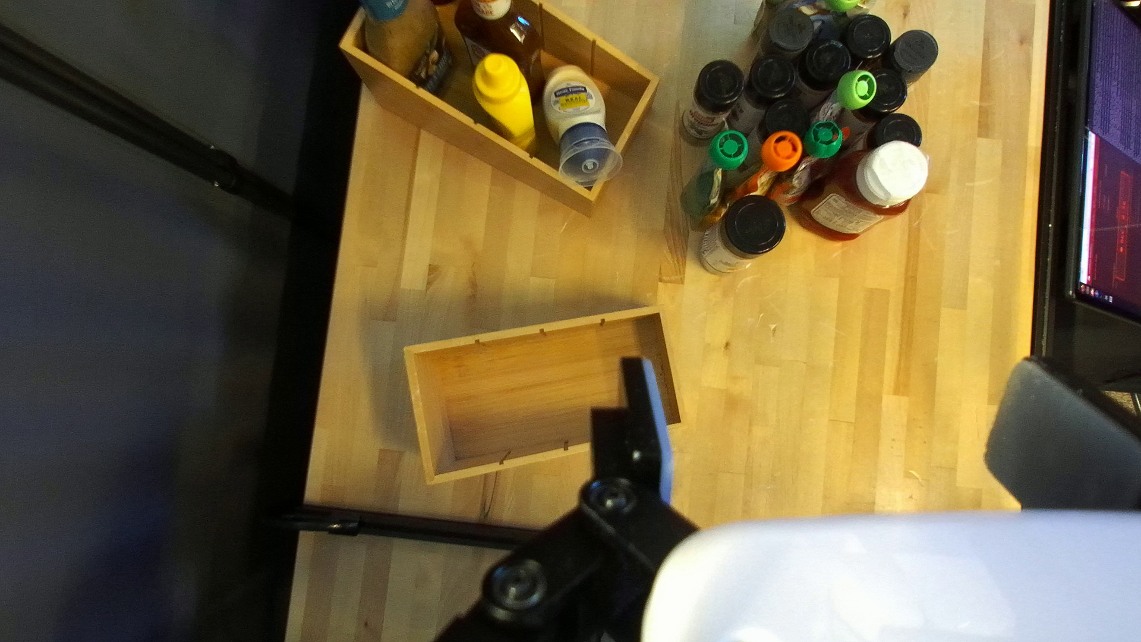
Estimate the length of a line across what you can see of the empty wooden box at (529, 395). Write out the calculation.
Actual size ≈ 26.4 cm
Endpoints: (414, 416), (670, 371)
Size in the image = √((670 − 414)² + (416 − 371)²) = 260 px
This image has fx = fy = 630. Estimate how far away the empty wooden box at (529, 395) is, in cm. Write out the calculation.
Depth = focal length × actual size / size in the image = 630 × 26.4 / 260 = 64.0 cm
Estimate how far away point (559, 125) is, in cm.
61.9
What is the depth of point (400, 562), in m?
0.668
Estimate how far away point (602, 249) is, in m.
0.689
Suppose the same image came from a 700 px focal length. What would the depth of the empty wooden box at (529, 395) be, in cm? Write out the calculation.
Depth = focal length × actual size / size in the image = 700 × 26.4 / 260 = 71.1 cm
